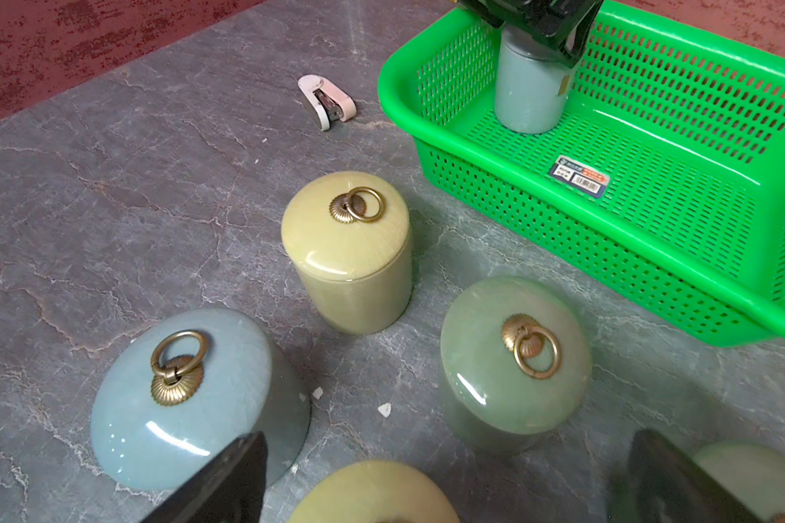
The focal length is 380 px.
- In image terms, which way, right or left, should the gripper shift to go from the label at <570, 172> over to the olive canister at <344, 216>?
- Left.
- If this photo were rotated 90 degrees clockwise, would the label at <570, 172> be below or above the olive canister at <344, 216>?
- Below.
- If the rule is 'grab the pale blue tea canister at <202, 383> unless it is closer to the camera than the label at <570, 172>', should the pale blue tea canister at <202, 383> be grabbed?
- No.
- If the true camera distance of the pale blue tea canister at <202, 383> were mistakenly recorded as the distance of the label at <570, 172>, would the recorded value for the label at <570, 172> be too high or too low?
- Too low.
